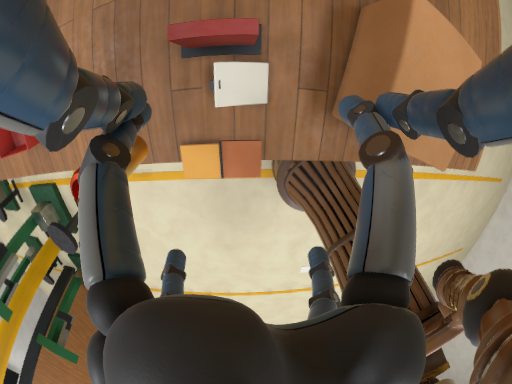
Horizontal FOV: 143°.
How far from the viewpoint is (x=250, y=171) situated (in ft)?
2.38

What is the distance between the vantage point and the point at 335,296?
15.0 centimetres

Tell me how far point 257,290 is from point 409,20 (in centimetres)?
297.7

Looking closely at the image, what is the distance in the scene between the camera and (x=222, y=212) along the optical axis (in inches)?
72.36

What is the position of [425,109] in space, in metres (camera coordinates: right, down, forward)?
(0.068, -0.033, 0.058)

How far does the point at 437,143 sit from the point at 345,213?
0.70 metres

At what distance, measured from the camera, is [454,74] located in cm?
29.4

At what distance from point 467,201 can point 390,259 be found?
402.4 centimetres

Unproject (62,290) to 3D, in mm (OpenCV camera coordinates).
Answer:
(-3064, 1560, 1937)

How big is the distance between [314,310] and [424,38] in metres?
0.57

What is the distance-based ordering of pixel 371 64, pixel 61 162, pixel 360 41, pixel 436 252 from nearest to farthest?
1. pixel 371 64
2. pixel 360 41
3. pixel 61 162
4. pixel 436 252

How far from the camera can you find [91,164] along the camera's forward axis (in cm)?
6.2

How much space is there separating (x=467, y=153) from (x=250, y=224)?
1.93 meters

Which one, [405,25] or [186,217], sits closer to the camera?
[405,25]

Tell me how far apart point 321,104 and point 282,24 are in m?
0.29

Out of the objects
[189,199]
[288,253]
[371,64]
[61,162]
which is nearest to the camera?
[371,64]

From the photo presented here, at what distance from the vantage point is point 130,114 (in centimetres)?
8.2

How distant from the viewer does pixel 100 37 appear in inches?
15.97

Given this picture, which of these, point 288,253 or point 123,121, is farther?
point 288,253

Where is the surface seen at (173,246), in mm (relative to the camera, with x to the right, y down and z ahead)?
(-899, 594, 2060)

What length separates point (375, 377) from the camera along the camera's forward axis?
0.083 ft

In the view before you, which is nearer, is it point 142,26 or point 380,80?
point 380,80

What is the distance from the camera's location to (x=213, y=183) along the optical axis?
5.472ft
